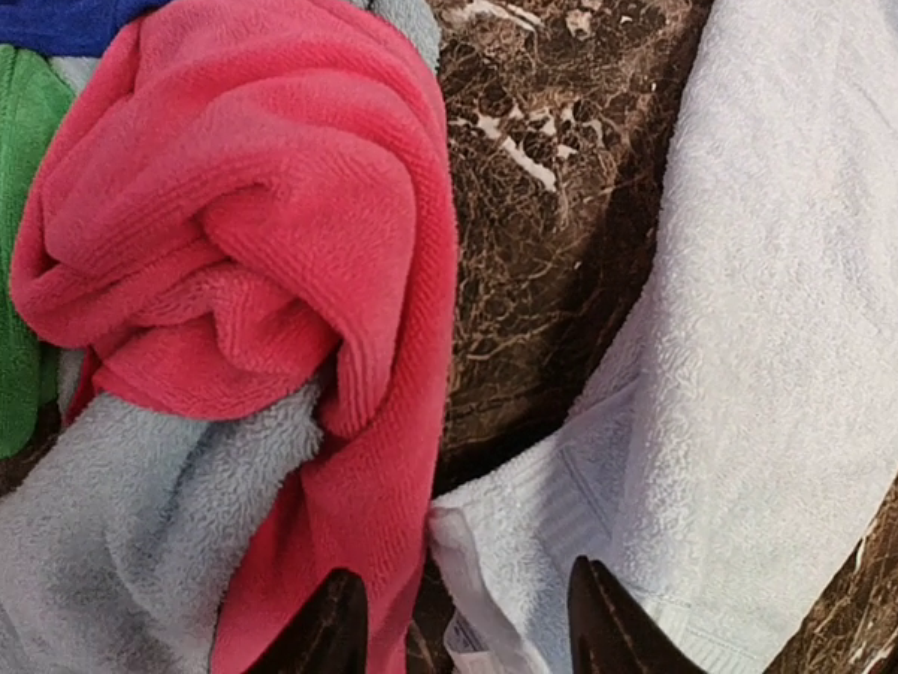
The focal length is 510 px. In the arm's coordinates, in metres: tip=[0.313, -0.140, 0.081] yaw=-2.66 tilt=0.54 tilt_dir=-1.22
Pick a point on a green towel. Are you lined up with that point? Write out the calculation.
Green towel: at (29, 383)
Where the gripper would land: (456, 532)
Error right in the picture ≈ -0.144 m
Error up in the picture ≈ 0.038 m
Picture right, in the arm's axes = (cos(yaw), sin(yaw)) = (cos(-2.66), sin(-2.66)) = (-0.886, -0.463)
Picture up, in the arm's axes = (-sin(yaw), cos(yaw)) = (0.463, -0.886)
Move = error right * picture right + error up * picture up = -0.144 * (-0.886, -0.463) + 0.038 * (0.463, -0.886) = (0.145, 0.033) m
New position = tip + move = (0.313, -0.140) + (0.145, 0.033) = (0.458, -0.107) m
Distance to move = sqrt(0.145^2 + 0.033^2) = 0.149 m
Lined up (within 0.02 m)? 0.149 >= 0.02, so no
